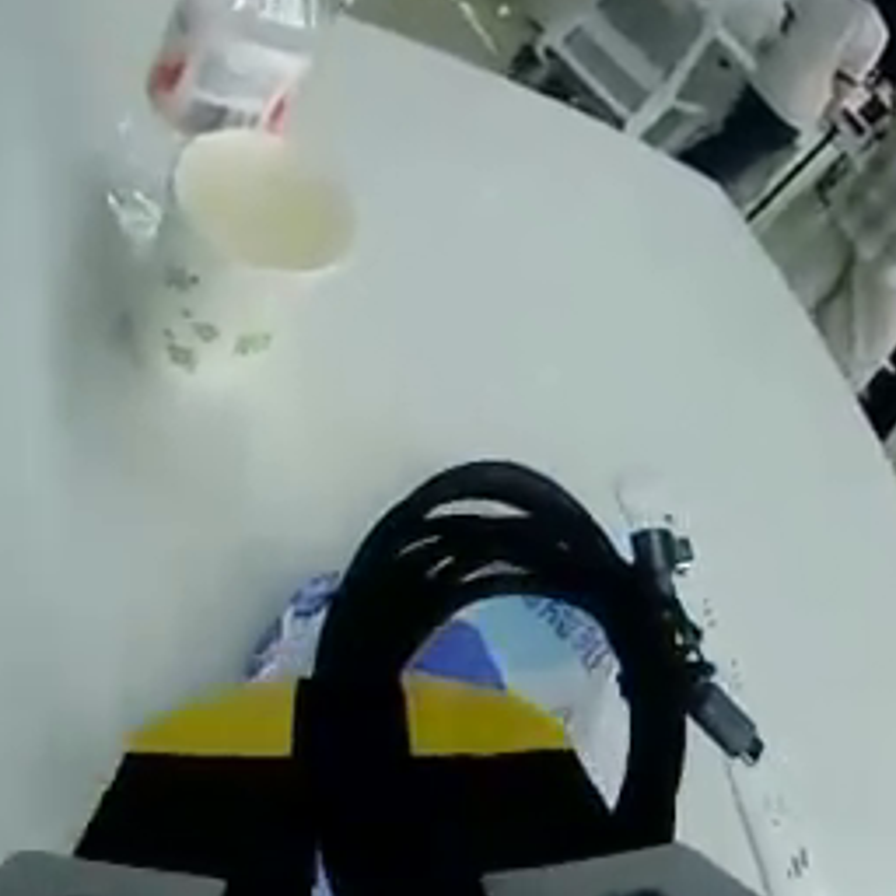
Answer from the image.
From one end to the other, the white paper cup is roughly 4 inches.
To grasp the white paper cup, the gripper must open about 2 inches.
